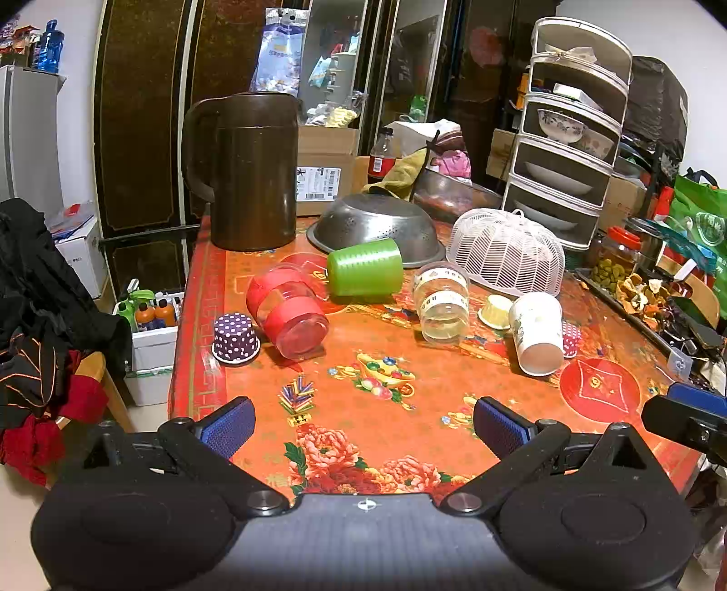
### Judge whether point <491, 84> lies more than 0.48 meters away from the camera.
yes

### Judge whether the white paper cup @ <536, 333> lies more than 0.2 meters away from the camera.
yes

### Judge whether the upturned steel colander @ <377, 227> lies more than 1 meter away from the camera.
no

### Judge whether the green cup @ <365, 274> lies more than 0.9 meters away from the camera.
no

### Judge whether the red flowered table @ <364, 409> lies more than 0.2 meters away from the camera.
yes

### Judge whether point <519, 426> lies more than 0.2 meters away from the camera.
no

